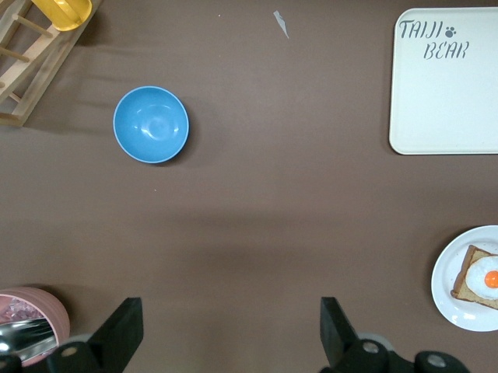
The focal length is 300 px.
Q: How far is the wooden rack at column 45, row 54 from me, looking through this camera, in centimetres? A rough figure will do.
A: 52 centimetres
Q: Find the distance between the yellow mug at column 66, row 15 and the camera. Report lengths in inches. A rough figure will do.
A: 19 inches
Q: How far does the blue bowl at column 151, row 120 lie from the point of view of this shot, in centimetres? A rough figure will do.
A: 57 centimetres
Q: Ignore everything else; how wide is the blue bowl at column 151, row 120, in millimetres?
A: 131 millimetres
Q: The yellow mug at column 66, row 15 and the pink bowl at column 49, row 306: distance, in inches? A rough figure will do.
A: 20 inches
